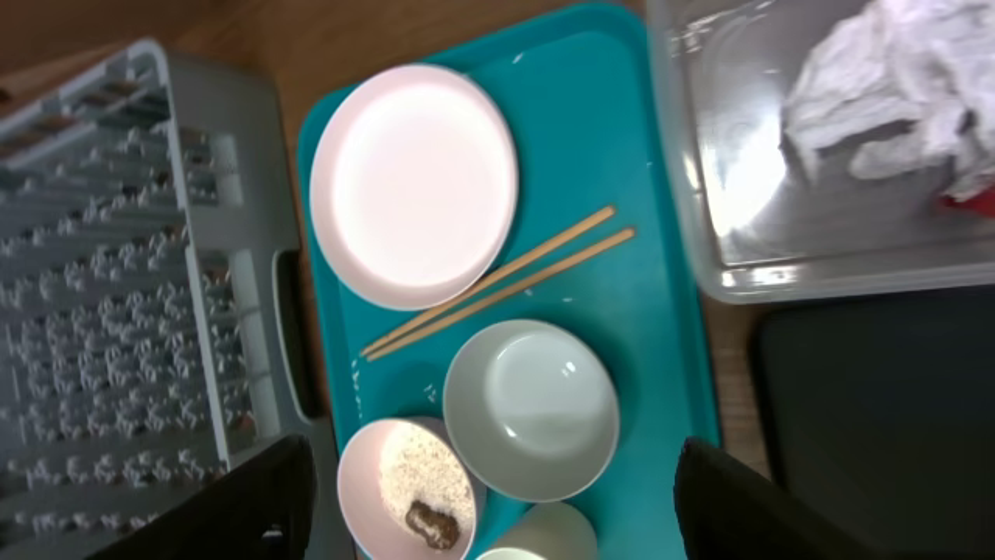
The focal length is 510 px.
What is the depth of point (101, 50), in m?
0.56
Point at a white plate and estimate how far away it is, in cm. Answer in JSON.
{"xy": [415, 165], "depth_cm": 39.2}
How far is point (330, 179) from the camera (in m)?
0.42
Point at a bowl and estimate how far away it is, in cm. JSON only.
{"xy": [530, 402], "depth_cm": 37.2}
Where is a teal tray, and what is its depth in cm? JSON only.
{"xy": [562, 67], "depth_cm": 35.4}
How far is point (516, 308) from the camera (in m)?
0.38
